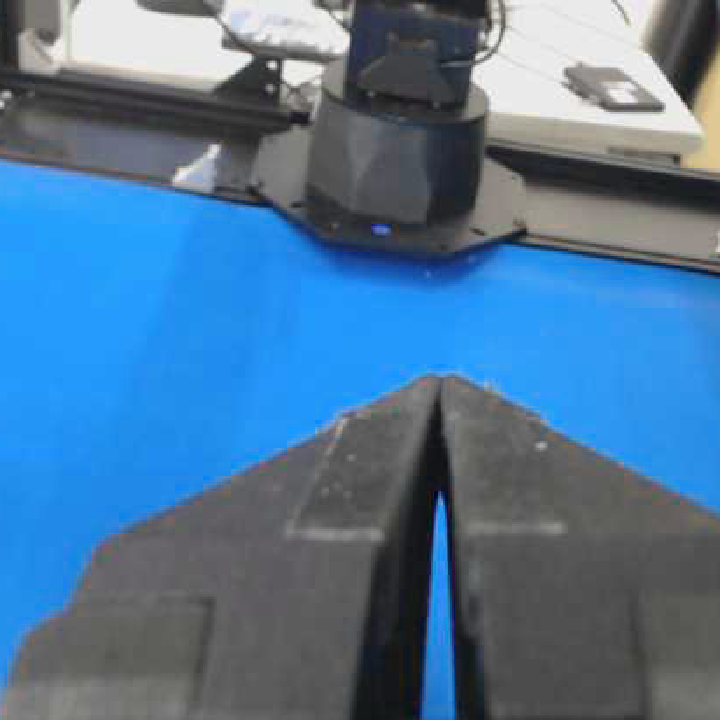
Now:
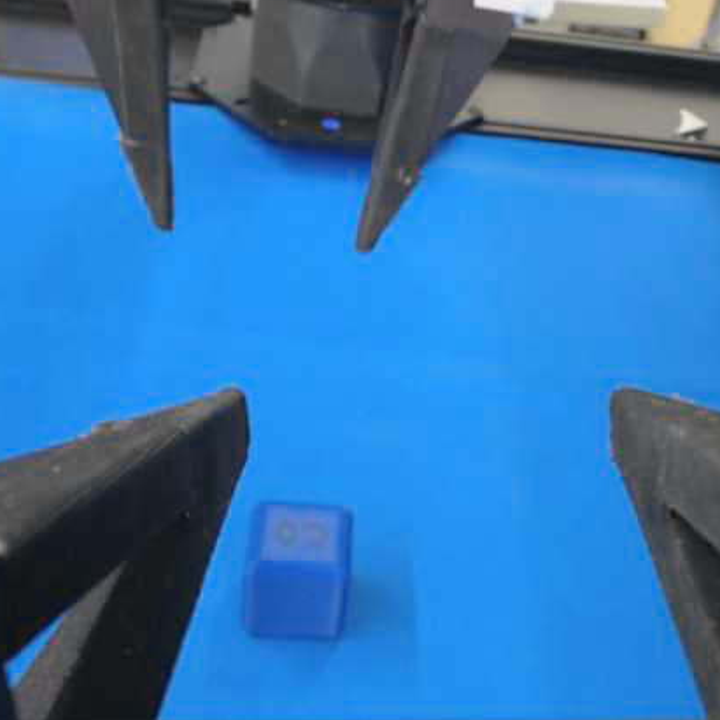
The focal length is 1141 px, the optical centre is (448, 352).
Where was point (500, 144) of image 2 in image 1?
[541, 256]
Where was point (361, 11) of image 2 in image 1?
[417, 125]
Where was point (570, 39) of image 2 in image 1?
[611, 160]
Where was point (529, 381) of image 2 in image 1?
hidden
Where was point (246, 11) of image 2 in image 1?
[303, 121]
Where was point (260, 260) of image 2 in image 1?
[309, 355]
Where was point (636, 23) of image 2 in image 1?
[674, 149]
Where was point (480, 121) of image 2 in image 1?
[523, 234]
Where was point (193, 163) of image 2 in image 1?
[248, 261]
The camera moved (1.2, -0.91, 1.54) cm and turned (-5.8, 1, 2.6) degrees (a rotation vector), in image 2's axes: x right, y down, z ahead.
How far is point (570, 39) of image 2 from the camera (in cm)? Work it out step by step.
Match in image 1: (611, 160)
Lens distortion: small
Corrected for the turn = (611, 160) rotated by (5.8, -1, -2.6) degrees = (583, 32)
Shift in x = 583 - 570 = 13 px
Pixels from centre = 583 - 448 = 135 px
Depth = (focal length * move right - pixels from centre * move ahead) / shift = (1141 * 1.2 - 135 * 1.54) / 13 = (1369.2 - 207.9) / 13 = 1161.3 / 13 = 89.3 cm
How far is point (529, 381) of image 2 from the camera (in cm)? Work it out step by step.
Match in image 1: hidden, so can't triangulate
Estimated depth ≈ 58.8 cm
